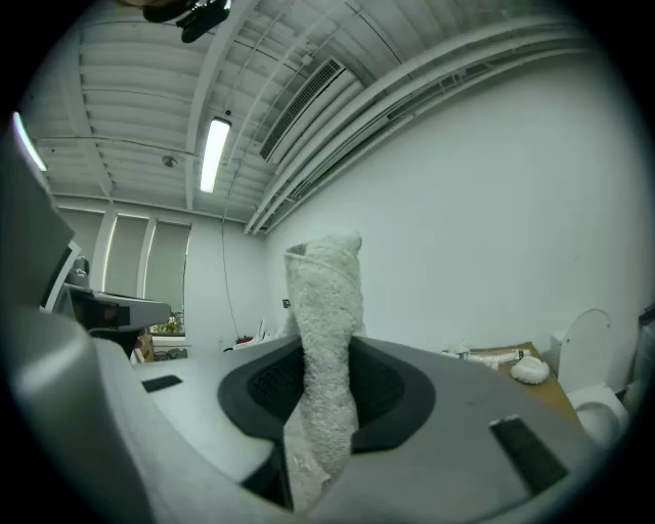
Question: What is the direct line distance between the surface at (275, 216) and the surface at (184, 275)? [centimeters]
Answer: The distance is about 213.8 centimeters.

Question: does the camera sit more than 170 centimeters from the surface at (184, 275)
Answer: yes

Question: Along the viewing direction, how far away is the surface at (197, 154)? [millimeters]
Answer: Somewhere near 1472 millimeters.

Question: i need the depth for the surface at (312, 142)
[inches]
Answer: Estimated at 53.5 inches.

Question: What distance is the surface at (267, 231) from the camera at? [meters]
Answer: Looks like 3.262 meters.

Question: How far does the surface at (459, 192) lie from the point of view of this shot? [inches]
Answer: The surface at (459, 192) sits about 33.7 inches away.

